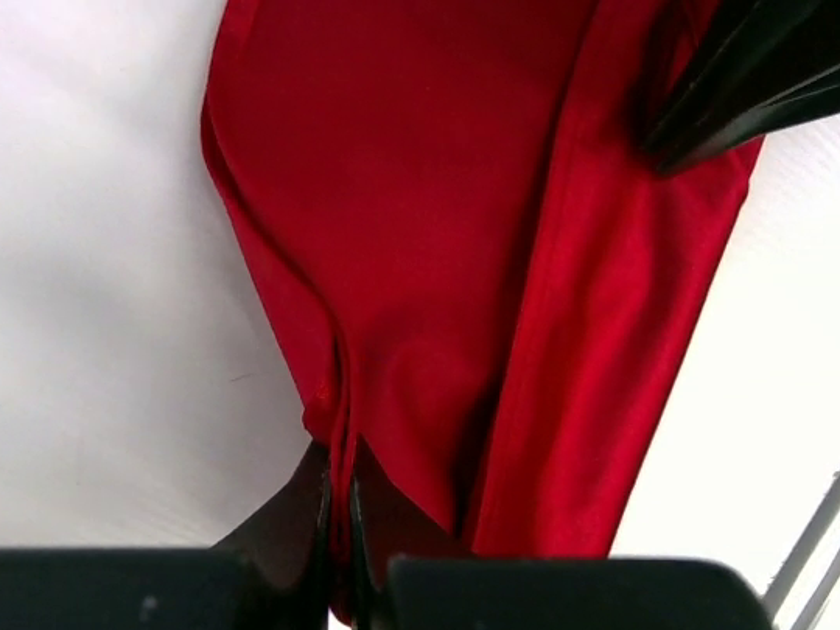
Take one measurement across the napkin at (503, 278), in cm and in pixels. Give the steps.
Physical span ≈ 15.7 cm
Edges: (252, 278), (713, 278)
Span in pixels = 713 - 252 = 461 px
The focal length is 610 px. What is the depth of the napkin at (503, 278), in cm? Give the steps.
Distance = focal length · physical span / span in pixels = 610 · 15.7 / 461 = 20.8 cm
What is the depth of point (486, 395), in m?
0.20
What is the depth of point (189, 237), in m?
0.18
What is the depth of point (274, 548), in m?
0.08
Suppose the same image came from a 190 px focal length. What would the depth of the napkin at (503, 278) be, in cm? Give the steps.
Distance = focal length · physical span / span in pixels = 190 · 15.7 / 461 = 6.5 cm
